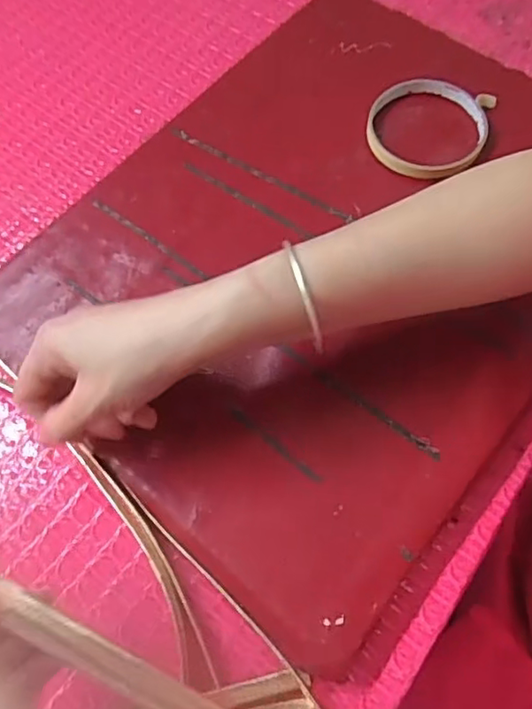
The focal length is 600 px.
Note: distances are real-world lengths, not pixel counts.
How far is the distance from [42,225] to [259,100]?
7.12 inches

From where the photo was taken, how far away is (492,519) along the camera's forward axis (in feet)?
1.080

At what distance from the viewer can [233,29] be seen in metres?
0.505

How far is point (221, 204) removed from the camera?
0.402 metres

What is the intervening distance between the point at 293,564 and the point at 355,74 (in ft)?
1.155

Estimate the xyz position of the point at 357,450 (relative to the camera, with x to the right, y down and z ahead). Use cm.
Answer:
(5.0, 5.3, 33.0)

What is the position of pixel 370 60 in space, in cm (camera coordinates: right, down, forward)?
(8.0, -22.5, 45.3)

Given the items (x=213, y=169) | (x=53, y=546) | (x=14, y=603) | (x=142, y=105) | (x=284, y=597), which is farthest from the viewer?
(x=142, y=105)

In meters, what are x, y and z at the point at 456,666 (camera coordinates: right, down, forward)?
(0.123, 0.202, 0.389)

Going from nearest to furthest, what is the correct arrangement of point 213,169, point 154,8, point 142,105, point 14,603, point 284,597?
point 14,603 < point 284,597 < point 213,169 < point 142,105 < point 154,8

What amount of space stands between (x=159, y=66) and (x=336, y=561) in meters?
0.409

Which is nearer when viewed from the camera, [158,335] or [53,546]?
[158,335]

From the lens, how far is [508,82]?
1.399ft

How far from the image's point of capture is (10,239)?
424 mm

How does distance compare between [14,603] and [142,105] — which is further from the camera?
[142,105]

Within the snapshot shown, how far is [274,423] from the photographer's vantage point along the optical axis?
0.338 metres

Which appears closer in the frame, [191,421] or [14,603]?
[14,603]

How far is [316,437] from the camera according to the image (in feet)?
1.092

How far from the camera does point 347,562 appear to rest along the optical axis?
304mm

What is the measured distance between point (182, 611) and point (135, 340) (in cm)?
14.1

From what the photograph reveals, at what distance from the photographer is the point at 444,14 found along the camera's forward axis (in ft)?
1.628

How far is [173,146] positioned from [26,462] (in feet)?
0.767

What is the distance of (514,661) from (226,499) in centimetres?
22.8
